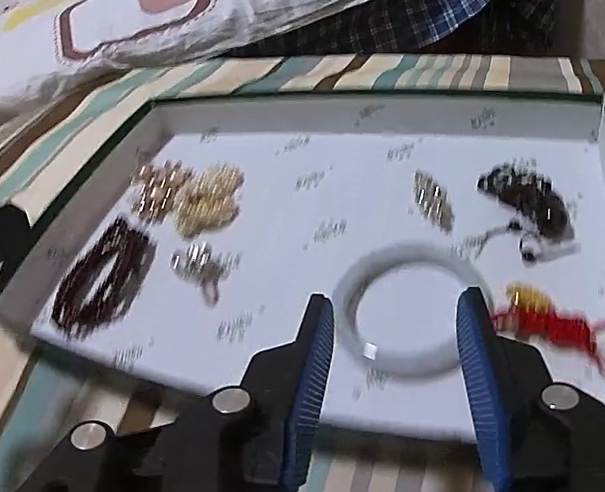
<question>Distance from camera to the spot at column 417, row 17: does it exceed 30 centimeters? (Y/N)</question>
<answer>Y</answer>
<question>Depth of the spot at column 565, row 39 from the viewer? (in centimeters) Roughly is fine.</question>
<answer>87 centimeters.</answer>
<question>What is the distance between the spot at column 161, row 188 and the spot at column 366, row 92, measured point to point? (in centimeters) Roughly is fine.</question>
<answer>roughly 15 centimeters</answer>
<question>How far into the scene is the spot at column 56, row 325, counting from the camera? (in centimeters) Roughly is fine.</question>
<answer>I'd say 25 centimeters.</answer>
